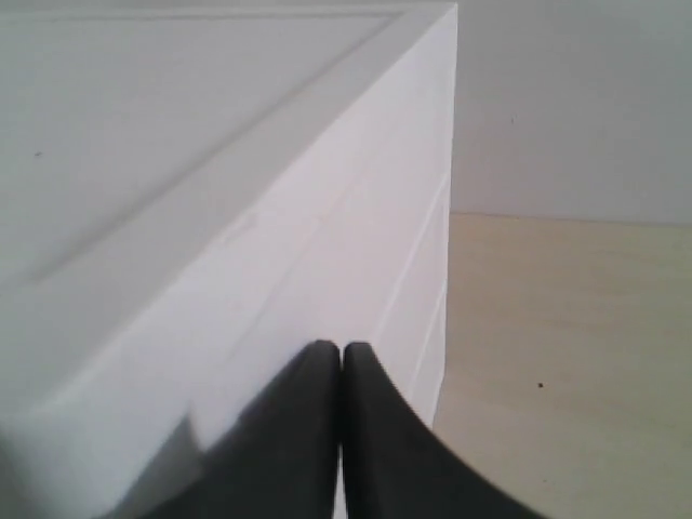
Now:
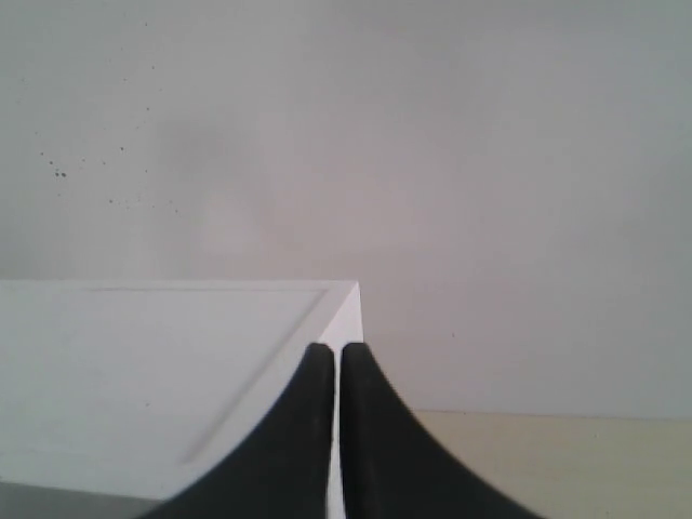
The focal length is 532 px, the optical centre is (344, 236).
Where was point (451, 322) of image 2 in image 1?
[538, 103]
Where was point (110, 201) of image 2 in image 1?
out of view
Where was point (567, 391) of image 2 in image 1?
[682, 198]
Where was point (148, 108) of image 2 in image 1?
out of view
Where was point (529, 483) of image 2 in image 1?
[620, 304]
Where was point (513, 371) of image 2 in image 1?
[613, 170]
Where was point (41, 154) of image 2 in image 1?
out of view
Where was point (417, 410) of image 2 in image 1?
[479, 214]
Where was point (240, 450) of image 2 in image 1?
on the gripper
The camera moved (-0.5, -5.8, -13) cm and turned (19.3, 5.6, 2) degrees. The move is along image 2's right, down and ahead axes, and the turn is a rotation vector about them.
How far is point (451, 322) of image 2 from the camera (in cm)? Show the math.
In image 1: (538, 103)
Lens distortion: small
Without the rotation = (538, 103) rotated by (-19.3, -5.6, -2) degrees = (475, 281)
Shift in y = 281 - 322 = -41 px
Pixels from centre = 281 - 236 = 45 px
Depth = (focal length * move down - pixels from centre * move ahead) / shift = (532 * (-5.8) - 45 * (-13)) / (-41) = (-3085.6 - (-585)) / (-41) = -2500.6 / (-41) = 61.0 cm
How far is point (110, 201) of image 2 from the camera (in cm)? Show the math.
In image 1: out of view, so can't triangulate
Estimated depth ~ 68.7 cm
